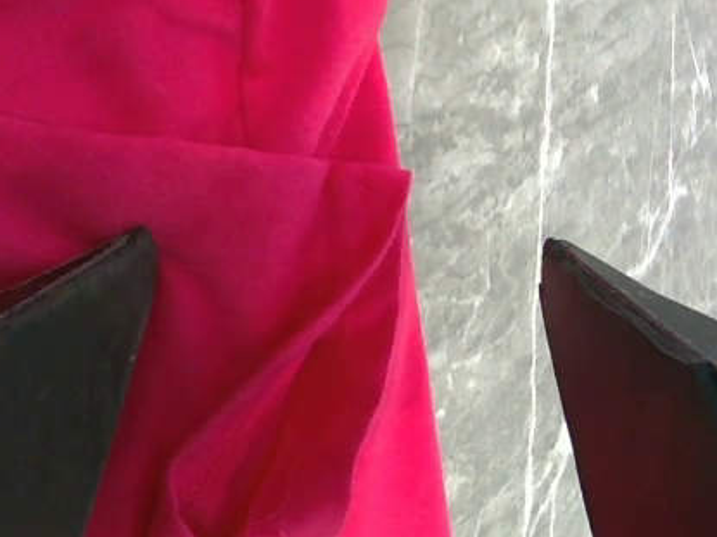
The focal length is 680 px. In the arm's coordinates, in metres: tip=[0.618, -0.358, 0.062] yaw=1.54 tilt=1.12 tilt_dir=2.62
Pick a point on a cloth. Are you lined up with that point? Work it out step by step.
Cloth: pixel (144, 49)
Going straight down, the gripper lands at: (281, 243)
Error right in the image ≈ -0.035 m
Error up in the image ≈ 0.044 m
Image right, in the arm's axes = (cos(yaw), sin(yaw)) = (cos(1.54), sin(1.54)) = (0.031, 1.000)
Image up, in the arm's axes = (-sin(yaw), cos(yaw)) = (-1.000, 0.031)
Move = error right · image right + error up · image up = -0.035 · (0.031, 1.000) + 0.044 · (-1.000, 0.031) = (-0.045, -0.034) m
New position = tip + move = (0.618, -0.358) + (-0.045, -0.034) = (0.573, -0.392) m
Distance to move = √((-0.045)² + (-0.034)²) = 0.056 m
Lined up (within 0.02 m)? 0.056 ≥ 0.02, so no
